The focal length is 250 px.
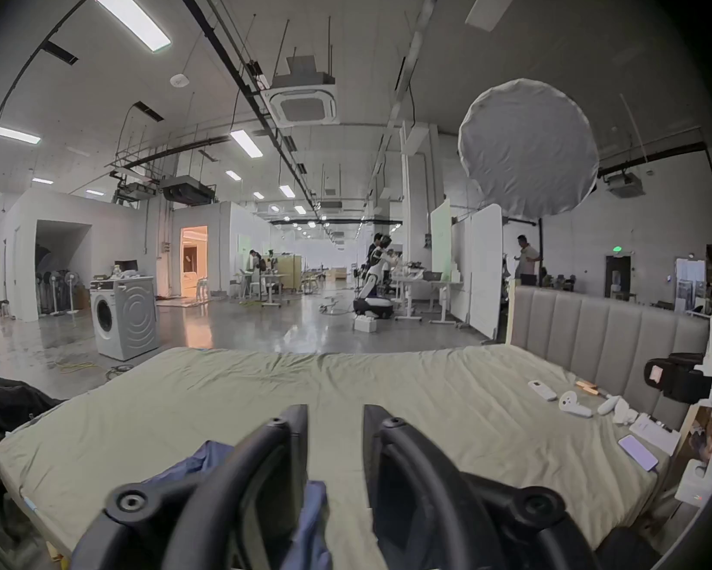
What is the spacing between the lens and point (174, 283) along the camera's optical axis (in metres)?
6.248

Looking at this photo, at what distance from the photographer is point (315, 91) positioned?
2.585 metres

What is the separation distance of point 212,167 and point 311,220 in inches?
148.93

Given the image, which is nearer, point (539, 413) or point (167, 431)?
point (167, 431)

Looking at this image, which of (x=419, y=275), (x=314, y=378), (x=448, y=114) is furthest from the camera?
(x=448, y=114)

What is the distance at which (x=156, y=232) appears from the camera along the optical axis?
5.697 metres

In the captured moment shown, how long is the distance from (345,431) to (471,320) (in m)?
3.473

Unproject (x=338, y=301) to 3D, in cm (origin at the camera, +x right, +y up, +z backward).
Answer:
(-44.4, -40.2, -618.2)

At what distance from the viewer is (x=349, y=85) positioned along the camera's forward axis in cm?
453.8

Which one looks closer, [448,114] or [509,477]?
[509,477]

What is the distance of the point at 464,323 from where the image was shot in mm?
3793

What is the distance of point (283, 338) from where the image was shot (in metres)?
3.137

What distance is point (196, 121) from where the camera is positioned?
4778mm

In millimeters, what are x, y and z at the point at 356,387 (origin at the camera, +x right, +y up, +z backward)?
(6, -360, -821)

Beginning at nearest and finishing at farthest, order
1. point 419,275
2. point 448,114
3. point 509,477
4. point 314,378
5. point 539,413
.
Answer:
point 509,477 → point 539,413 → point 314,378 → point 419,275 → point 448,114

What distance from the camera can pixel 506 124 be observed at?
0.980m

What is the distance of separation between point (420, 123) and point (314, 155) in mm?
3661

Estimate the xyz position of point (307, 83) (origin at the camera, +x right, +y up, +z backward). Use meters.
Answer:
(-0.564, 2.638, -2.483)

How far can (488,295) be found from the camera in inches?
117.48

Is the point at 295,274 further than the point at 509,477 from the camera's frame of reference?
Yes

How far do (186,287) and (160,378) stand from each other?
7207 millimetres

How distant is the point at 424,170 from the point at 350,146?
2597mm

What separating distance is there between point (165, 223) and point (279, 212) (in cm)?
382.5
